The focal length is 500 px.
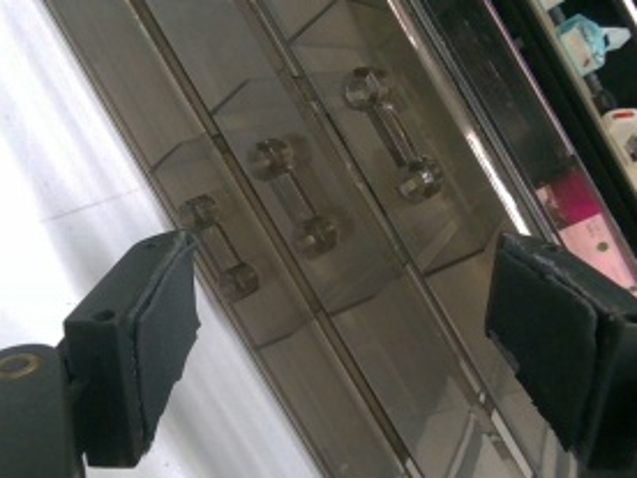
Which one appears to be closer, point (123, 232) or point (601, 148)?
point (123, 232)

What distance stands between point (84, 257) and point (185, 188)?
0.127ft

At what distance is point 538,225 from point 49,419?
0.098 metres

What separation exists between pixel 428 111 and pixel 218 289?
9.0 centimetres

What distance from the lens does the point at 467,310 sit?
13.3cm

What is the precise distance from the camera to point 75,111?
0.163m

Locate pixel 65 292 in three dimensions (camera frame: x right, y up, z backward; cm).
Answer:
(-7.0, -1.5, -13.6)

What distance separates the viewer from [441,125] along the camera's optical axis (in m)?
0.122

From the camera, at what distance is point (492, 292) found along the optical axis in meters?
0.098

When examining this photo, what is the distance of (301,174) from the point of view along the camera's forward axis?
14.3 centimetres

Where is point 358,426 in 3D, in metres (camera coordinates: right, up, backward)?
(0.013, -0.061, -0.161)

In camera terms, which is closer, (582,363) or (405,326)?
(582,363)

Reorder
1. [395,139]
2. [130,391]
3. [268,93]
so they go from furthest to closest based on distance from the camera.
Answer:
1. [268,93]
2. [395,139]
3. [130,391]

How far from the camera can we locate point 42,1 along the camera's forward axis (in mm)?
170

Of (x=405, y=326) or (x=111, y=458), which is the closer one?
(x=111, y=458)

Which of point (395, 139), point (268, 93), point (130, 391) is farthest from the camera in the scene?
point (268, 93)

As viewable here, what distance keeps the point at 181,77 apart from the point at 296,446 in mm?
128

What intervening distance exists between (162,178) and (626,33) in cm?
127.0

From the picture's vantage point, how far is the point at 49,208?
14.3 centimetres

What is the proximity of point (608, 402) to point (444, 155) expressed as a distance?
70mm

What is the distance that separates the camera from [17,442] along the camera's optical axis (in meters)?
0.052

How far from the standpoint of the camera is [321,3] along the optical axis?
0.417 feet

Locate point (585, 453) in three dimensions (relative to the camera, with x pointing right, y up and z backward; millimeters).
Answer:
(39, -32, -74)
